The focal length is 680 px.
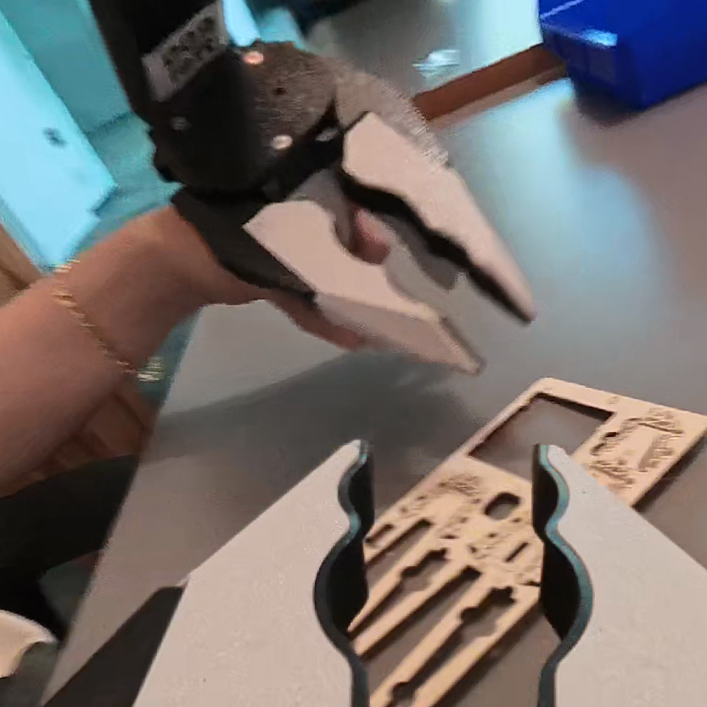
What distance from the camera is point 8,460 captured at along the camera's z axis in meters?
0.426

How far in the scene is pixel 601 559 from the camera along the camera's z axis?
89 mm

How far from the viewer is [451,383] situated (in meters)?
0.347

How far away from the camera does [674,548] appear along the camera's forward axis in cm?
9.0

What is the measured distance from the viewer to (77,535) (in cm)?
44.4

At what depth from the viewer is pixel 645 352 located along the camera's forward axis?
299mm
